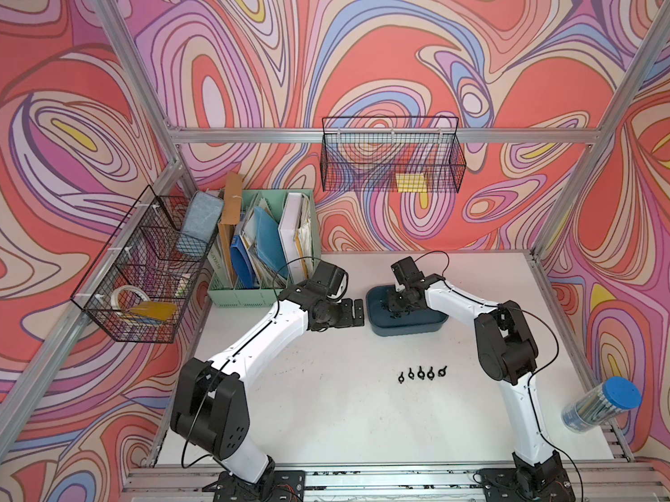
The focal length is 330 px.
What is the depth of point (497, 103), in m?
0.88
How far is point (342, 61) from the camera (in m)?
0.80
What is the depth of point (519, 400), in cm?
61.7
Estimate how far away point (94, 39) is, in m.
0.71
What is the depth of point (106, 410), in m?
0.72
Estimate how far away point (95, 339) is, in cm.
68.8
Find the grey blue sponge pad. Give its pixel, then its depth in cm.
(206, 209), 82.2 cm
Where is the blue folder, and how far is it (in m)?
(270, 250), 0.970 m
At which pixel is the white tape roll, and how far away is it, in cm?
(145, 297), 74.7 cm
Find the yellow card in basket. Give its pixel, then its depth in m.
(160, 311), 0.688 m
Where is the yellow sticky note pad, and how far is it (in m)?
(407, 186), 0.845 m
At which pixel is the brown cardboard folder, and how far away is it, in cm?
(232, 204), 89.9 cm
